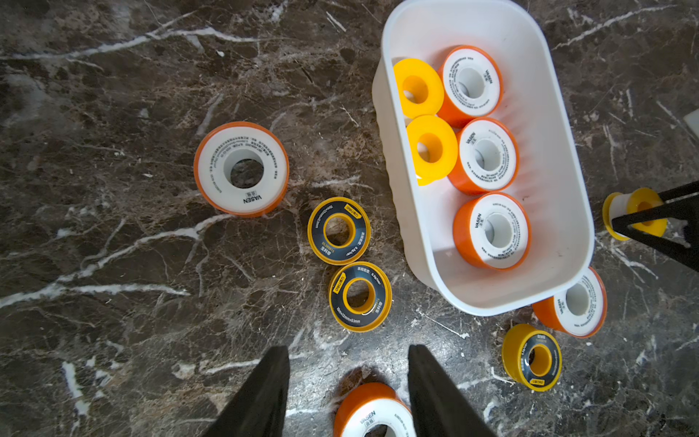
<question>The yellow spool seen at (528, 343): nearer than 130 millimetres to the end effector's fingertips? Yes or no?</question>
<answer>no</answer>
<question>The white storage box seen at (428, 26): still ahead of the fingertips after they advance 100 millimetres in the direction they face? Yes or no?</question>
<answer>yes</answer>
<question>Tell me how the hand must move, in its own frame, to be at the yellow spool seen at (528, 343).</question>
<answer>180 millimetres right; 125 millimetres down; 101 millimetres forward</answer>
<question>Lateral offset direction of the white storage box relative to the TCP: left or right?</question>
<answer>right</answer>
